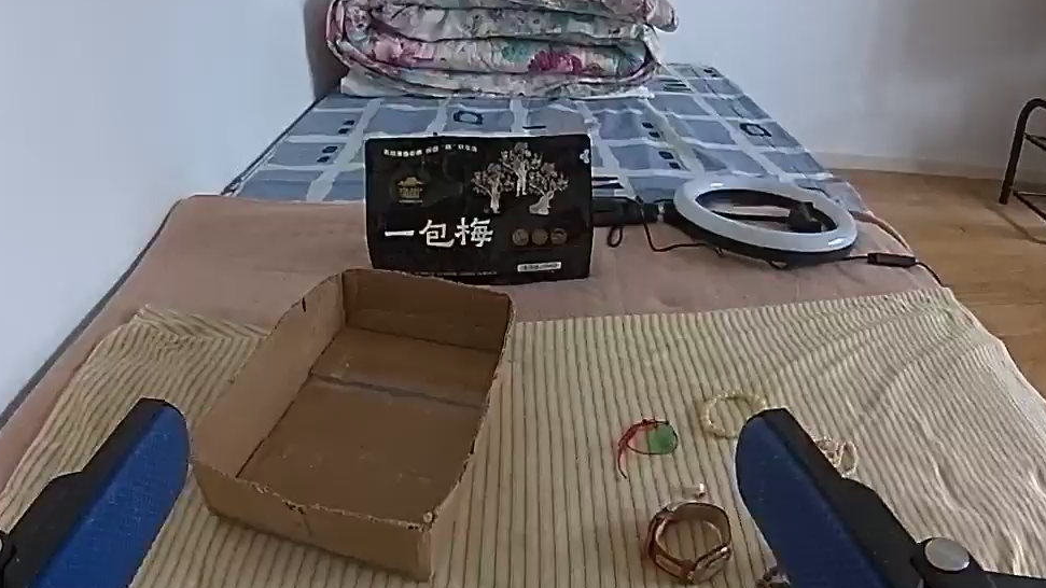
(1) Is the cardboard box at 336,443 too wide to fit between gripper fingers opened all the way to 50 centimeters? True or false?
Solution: false
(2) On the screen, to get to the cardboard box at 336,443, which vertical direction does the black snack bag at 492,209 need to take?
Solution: down
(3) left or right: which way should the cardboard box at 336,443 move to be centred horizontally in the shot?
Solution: right
